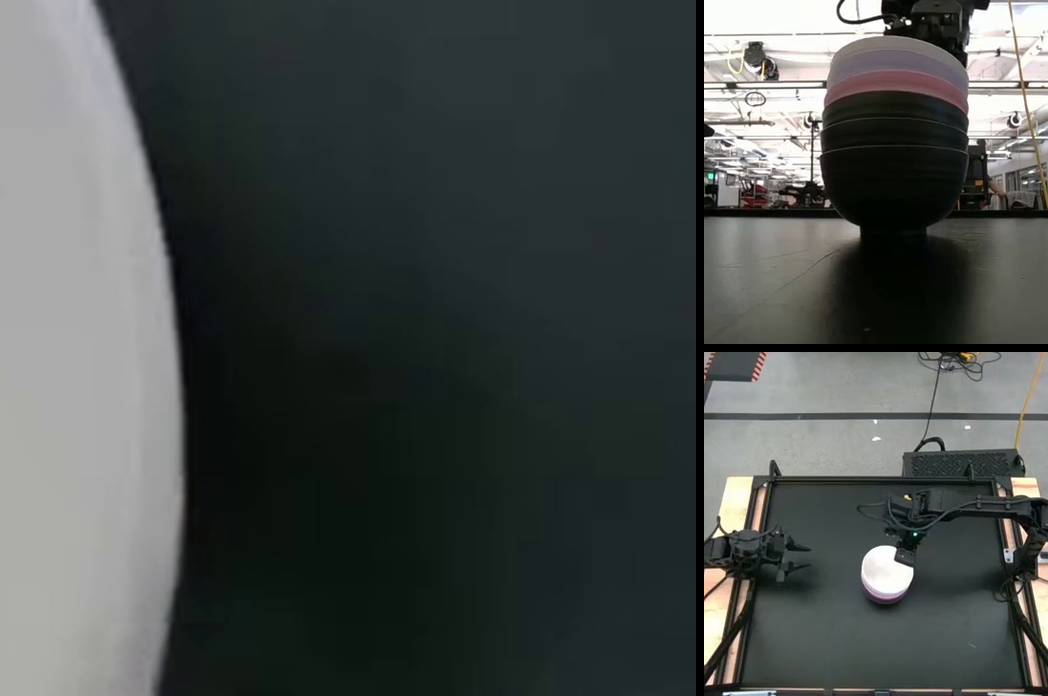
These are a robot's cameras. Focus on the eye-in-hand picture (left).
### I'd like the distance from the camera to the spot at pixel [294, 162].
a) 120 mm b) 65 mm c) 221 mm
c

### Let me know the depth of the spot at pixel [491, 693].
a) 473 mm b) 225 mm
b

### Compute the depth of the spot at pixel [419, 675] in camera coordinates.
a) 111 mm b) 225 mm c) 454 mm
b

